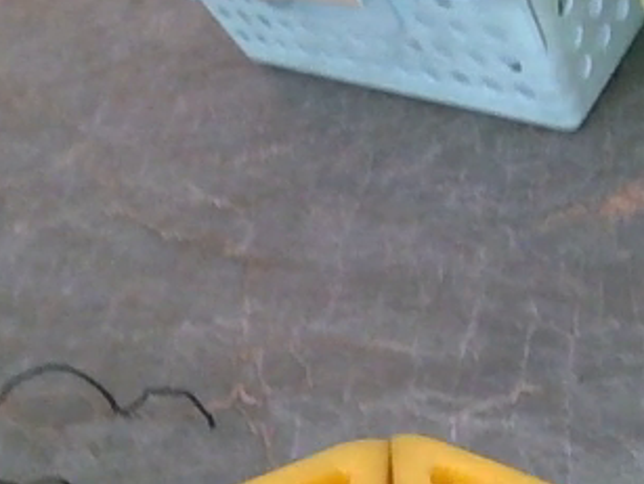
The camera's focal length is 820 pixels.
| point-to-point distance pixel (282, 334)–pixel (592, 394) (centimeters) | 11.8 |
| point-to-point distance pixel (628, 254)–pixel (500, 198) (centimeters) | 5.4 |
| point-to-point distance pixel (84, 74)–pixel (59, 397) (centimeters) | 22.7 |
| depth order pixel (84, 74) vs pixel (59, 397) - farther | pixel (84, 74) |
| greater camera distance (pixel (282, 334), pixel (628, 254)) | pixel (282, 334) |
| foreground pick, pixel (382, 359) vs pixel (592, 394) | pixel (592, 394) |
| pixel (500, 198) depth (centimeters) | 29.5 |
